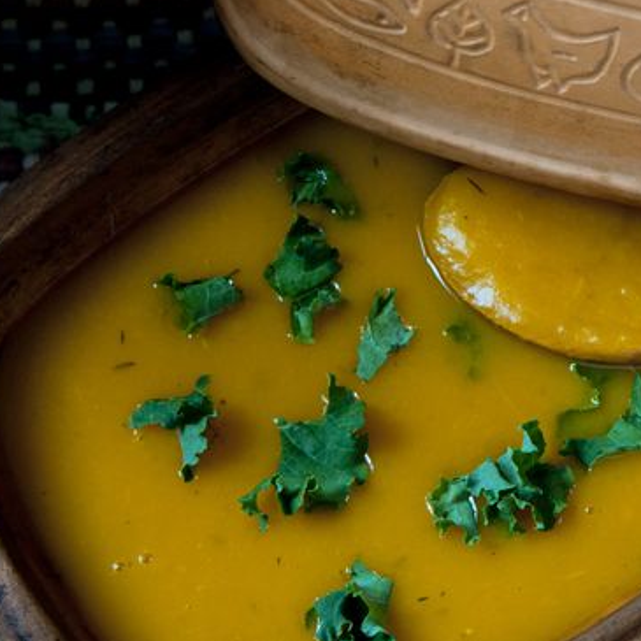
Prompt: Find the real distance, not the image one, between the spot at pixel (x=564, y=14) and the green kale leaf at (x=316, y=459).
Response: roughly 13 centimetres

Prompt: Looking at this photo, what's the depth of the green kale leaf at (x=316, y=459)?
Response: roughly 65 centimetres

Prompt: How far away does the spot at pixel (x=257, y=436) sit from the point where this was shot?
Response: roughly 66 centimetres

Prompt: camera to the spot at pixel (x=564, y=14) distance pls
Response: roughly 60 centimetres

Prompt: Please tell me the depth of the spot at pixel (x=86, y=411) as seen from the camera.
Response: roughly 66 centimetres

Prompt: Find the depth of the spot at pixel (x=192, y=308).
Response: roughly 66 centimetres

